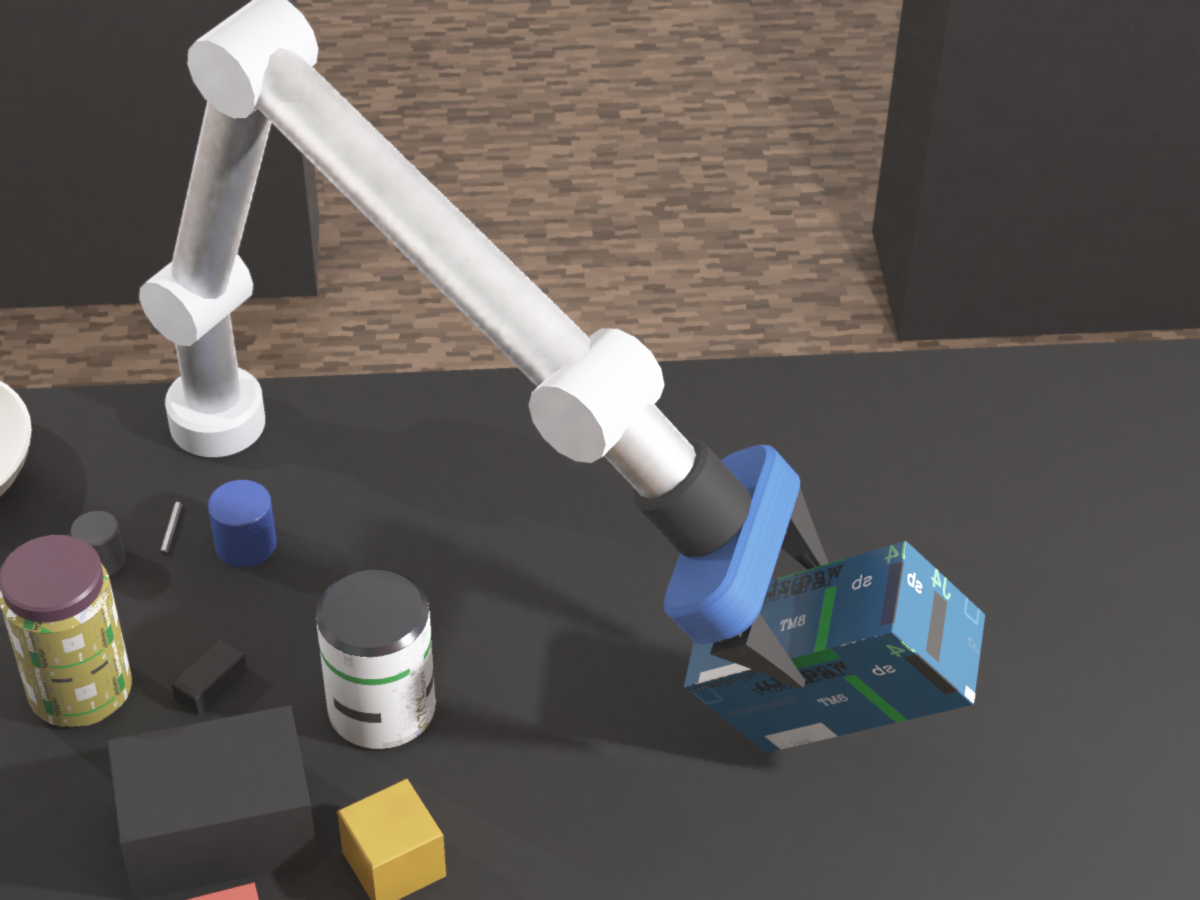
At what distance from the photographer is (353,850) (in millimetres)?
1421

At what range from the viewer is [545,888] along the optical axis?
1439 mm

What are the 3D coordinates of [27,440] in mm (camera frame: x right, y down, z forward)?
(-424, -7, 1646)

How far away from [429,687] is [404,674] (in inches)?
1.76

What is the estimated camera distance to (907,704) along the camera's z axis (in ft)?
4.58

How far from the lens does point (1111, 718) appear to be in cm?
153.8

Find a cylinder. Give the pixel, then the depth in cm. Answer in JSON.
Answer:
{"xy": [102, 538], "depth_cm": 158.9}

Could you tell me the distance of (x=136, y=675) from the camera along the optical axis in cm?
155.3

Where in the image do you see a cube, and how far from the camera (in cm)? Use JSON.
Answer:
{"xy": [392, 842], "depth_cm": 140.2}

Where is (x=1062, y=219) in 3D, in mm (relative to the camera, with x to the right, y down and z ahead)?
(583, -291, 2800)

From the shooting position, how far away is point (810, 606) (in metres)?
1.40

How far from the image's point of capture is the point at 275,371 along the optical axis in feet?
9.47

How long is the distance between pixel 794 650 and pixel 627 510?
0.31 meters

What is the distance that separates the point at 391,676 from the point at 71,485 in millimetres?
365

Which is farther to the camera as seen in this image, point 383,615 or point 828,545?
point 828,545

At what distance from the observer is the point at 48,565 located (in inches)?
57.18

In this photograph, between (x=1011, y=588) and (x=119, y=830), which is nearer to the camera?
(x=119, y=830)

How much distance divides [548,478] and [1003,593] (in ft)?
1.15

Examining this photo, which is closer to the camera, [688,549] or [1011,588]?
[688,549]
